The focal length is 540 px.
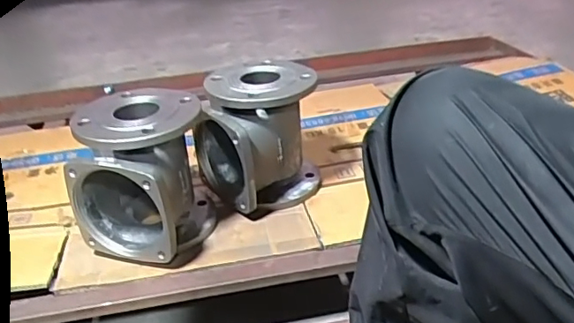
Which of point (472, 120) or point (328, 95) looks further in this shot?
point (328, 95)

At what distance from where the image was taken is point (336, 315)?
33.32 inches

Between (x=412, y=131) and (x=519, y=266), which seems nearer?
(x=519, y=266)

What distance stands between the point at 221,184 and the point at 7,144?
468 millimetres

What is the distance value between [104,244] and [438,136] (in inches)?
21.63

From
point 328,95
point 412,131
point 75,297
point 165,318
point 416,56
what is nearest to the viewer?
point 412,131

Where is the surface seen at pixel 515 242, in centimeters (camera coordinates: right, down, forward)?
(14.9, 5.3, 35.0)

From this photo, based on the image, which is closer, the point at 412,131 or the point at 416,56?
the point at 412,131

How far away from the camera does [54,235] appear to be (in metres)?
0.819

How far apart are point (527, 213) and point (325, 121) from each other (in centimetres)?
82.7

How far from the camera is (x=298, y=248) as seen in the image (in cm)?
78.5

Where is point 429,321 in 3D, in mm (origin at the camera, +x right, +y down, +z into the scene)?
(108, 122, 408)

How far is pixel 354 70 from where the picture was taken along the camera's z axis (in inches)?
59.39

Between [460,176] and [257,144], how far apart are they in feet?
1.534

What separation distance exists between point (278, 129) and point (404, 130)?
44.6cm

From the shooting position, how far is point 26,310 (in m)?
0.700

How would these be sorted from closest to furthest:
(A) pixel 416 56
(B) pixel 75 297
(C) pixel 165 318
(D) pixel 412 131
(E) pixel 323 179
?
(D) pixel 412 131 < (B) pixel 75 297 < (C) pixel 165 318 < (E) pixel 323 179 < (A) pixel 416 56

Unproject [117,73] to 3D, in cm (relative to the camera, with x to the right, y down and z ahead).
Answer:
(-62.5, -32.3, 197.3)

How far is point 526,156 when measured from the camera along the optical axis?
13.72 inches

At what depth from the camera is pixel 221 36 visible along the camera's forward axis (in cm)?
218.3

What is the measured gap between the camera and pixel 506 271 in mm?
366

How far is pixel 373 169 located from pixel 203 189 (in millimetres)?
554

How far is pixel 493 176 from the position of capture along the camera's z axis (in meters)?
0.356
